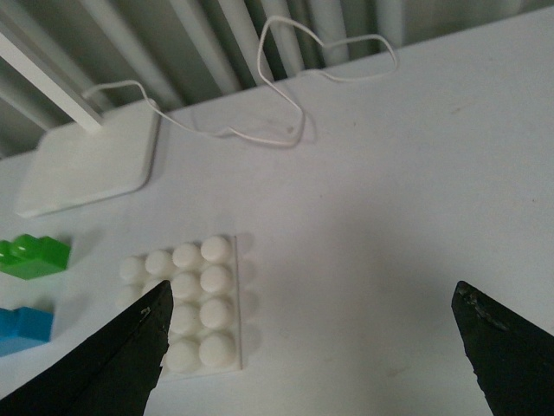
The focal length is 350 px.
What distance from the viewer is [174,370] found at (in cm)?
28.4

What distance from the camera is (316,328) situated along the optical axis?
290 millimetres

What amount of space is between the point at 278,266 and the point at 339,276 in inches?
2.33

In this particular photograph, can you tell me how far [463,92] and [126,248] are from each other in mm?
412

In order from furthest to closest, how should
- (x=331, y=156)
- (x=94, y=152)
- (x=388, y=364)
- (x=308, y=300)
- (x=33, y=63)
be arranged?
1. (x=94, y=152)
2. (x=33, y=63)
3. (x=331, y=156)
4. (x=308, y=300)
5. (x=388, y=364)

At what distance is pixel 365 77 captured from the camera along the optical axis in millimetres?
418

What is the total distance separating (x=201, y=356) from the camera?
0.927ft

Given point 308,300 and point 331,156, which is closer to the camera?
point 308,300

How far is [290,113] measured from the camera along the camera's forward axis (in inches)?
16.81

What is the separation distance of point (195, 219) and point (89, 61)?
12.04 inches

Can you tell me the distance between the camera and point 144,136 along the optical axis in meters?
0.469

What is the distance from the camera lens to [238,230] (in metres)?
0.363

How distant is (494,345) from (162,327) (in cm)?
8.3

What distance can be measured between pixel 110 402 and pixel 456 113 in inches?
15.15

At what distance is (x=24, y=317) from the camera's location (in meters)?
0.350

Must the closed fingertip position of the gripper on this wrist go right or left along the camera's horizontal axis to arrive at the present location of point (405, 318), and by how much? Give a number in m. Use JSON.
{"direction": "right", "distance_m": 0.094}

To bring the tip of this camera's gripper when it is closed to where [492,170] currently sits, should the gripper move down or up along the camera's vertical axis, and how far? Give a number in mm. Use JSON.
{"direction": "up", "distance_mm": 61}

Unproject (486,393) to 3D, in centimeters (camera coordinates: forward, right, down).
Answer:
(8.7, 5.3, 4.6)

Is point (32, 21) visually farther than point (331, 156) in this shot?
Yes

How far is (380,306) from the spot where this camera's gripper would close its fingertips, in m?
0.205

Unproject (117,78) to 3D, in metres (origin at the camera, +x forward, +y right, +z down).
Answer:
(0.516, -0.241, -0.202)

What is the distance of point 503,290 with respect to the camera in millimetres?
260

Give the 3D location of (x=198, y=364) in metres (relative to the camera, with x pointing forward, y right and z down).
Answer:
(0.288, -0.066, 0.128)

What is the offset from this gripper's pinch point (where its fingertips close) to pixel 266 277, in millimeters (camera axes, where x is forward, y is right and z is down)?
(227, -18, 40)

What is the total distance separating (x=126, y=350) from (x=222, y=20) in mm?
462

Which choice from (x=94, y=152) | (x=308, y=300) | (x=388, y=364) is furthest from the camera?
(x=94, y=152)

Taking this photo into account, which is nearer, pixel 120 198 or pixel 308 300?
pixel 308 300
